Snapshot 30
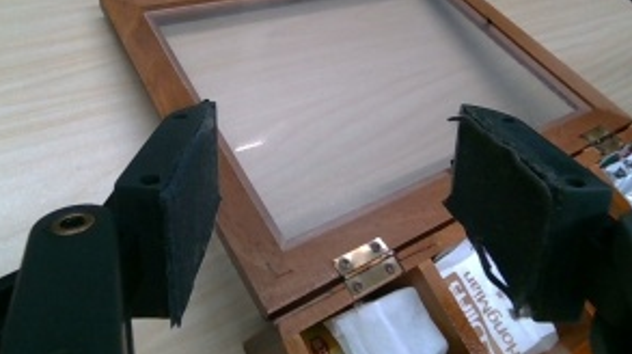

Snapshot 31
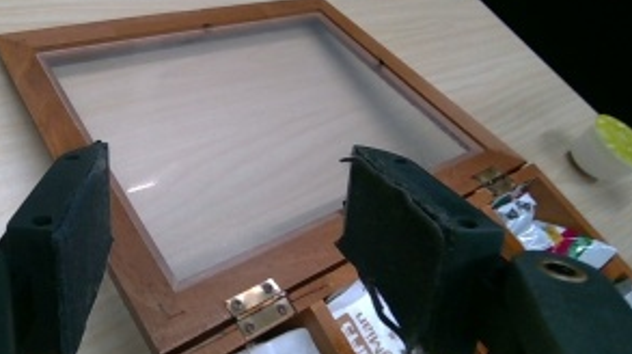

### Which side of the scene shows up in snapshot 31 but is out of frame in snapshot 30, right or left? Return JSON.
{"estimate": "right"}

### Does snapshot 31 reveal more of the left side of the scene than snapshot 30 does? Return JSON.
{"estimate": "no"}

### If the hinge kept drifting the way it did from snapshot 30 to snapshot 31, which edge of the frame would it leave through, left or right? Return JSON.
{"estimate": "left"}

